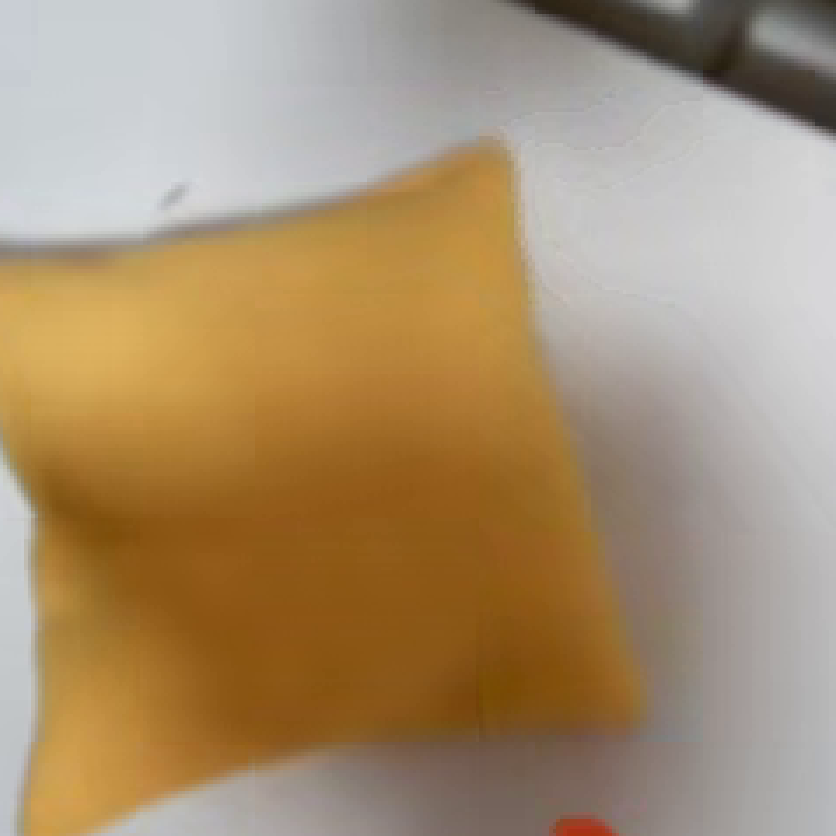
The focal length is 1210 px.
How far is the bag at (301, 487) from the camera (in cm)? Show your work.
True size ≈ 8.1 cm
Opposite edges: (36, 546), (566, 430)
Size in pixels = √((566 - 36)² + (546 - 430)²) = 543 px
Depth = focal length · true size / size in pixels = 1210 · 8.1 / 543 = 18.0 cm
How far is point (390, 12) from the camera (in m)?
0.203
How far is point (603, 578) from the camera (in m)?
0.184
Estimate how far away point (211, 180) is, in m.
0.195
